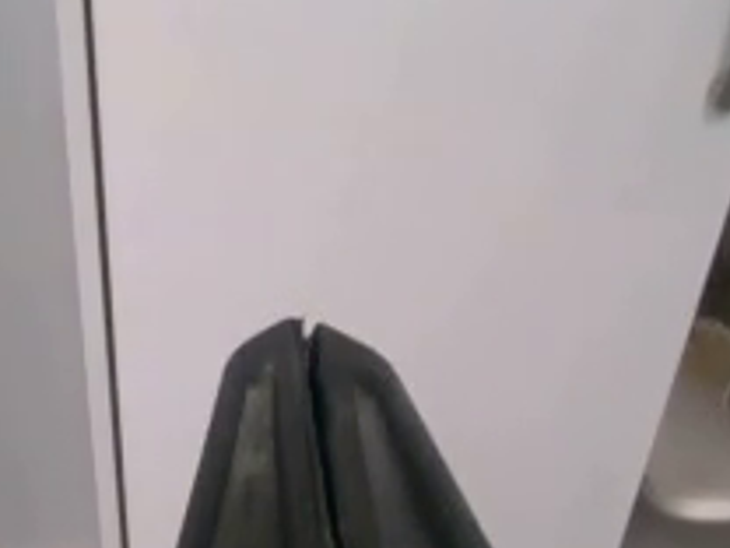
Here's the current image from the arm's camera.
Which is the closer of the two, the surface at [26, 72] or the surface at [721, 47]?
The surface at [721, 47].

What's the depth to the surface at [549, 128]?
40.3 centimetres.

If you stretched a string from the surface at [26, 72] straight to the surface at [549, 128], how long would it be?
34.2 centimetres.

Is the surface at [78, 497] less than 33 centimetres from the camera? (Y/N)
N.

